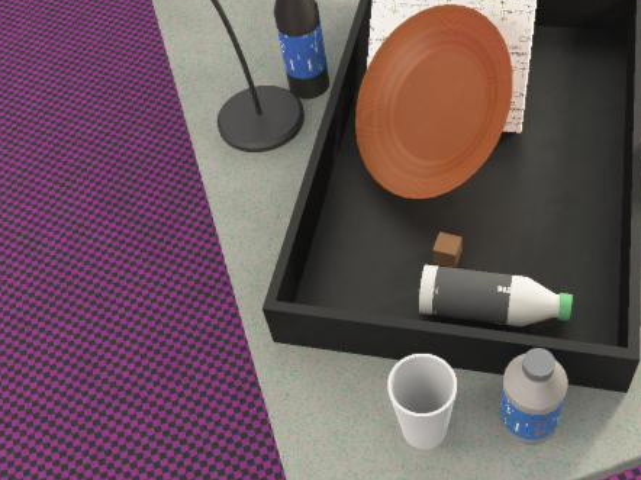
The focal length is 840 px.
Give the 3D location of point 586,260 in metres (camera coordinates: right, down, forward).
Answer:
(0.320, 0.024, 0.991)

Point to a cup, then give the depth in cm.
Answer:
(422, 393), 88.1 cm

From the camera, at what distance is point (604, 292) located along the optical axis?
96.3 cm

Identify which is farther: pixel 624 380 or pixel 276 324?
pixel 276 324

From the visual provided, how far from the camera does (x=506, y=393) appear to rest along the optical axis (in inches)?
32.19

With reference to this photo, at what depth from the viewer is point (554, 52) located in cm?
120.8

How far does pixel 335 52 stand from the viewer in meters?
1.27

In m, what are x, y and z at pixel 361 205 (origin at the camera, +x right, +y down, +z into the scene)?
(0.054, -0.045, 1.083)

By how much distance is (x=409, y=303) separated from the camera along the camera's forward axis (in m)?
0.99

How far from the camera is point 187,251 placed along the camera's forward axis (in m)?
2.24

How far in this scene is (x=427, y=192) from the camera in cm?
101.2

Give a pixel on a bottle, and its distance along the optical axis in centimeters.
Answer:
(299, 26), 111.0 centimeters

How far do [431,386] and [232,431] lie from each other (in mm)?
1132

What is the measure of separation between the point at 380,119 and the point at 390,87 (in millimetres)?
44

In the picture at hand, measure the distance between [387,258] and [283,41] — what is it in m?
0.34

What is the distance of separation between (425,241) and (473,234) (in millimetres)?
60

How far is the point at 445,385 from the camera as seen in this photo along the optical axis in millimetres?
841
